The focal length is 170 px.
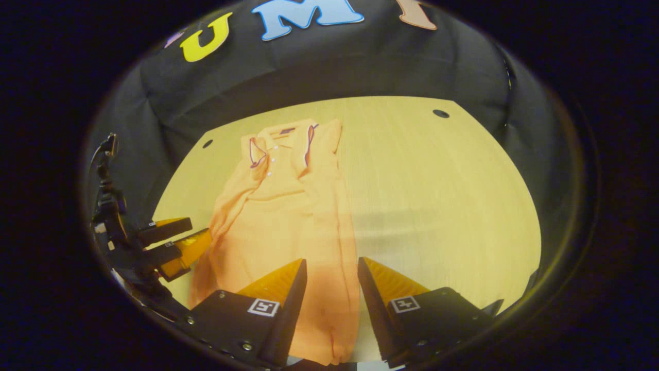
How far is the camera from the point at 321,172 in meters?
0.286

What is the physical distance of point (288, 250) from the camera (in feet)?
0.712

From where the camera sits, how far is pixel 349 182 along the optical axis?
278mm

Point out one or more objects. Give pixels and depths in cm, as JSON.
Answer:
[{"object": "table", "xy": [438, 205], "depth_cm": 21.8}, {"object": "shirt", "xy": [288, 205], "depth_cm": 26.3}]

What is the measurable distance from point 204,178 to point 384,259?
48.9cm

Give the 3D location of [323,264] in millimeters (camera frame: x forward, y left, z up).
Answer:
(197, 9, -112)

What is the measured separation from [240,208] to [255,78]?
545 mm

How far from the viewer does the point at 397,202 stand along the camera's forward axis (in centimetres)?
23.8

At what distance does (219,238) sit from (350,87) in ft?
2.051

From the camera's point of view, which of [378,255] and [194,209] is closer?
[378,255]

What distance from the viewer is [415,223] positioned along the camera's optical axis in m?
0.211

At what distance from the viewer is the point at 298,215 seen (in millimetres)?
248

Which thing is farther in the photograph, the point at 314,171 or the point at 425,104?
the point at 425,104

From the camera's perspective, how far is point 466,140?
0.953 feet

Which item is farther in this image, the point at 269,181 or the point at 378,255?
the point at 269,181

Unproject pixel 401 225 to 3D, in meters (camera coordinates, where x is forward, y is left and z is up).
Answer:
(0.214, -0.102, -0.058)

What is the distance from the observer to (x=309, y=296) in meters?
0.172

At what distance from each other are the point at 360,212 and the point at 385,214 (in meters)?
0.037
